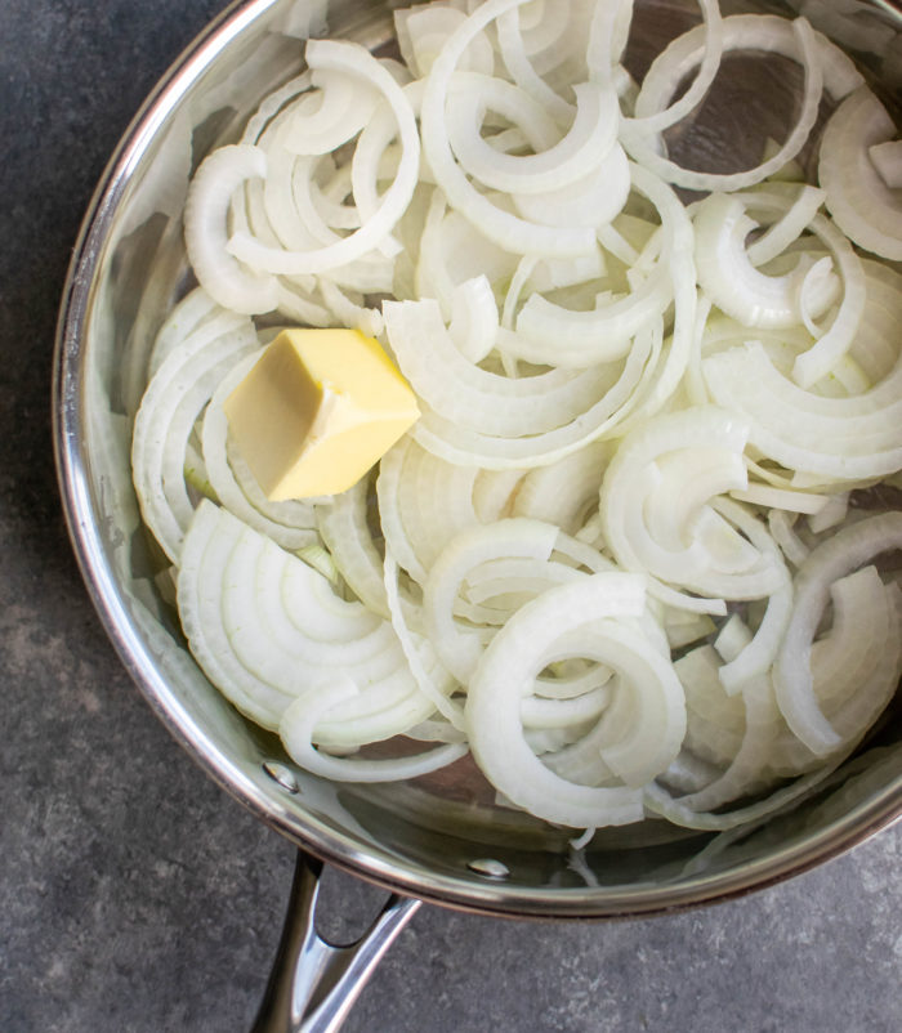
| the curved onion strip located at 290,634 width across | 0.042 metres |
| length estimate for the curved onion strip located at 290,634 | 0.081 metres |
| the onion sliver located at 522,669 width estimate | 0.059 metres |
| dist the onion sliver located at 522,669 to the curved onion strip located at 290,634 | 0.067 metres |
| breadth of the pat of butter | 0.043 metres |
